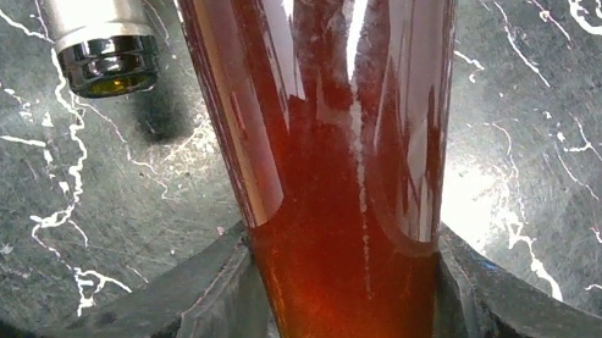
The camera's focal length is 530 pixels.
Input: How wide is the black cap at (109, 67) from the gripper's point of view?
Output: 2.6 centimeters.
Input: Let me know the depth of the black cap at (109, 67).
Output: 15.3 centimeters.
